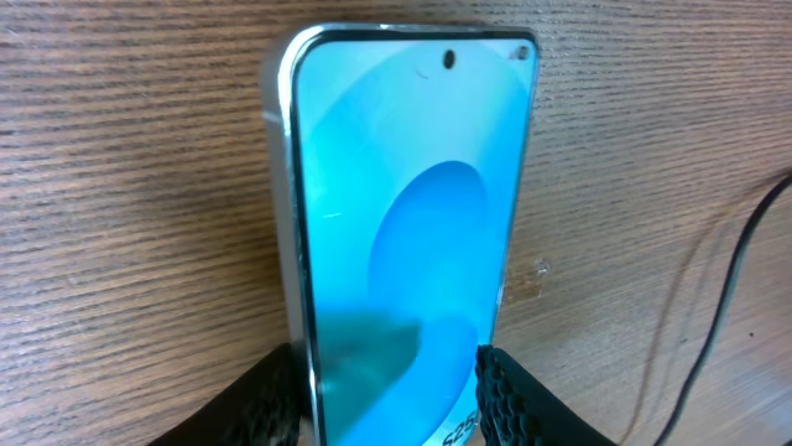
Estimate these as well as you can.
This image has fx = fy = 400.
* **gripper approach offset of the phone (centimeters):** 0.9
* **offset from gripper axis to the phone (centimeters; use signs: + is right and up):** [0.1, 6.0]
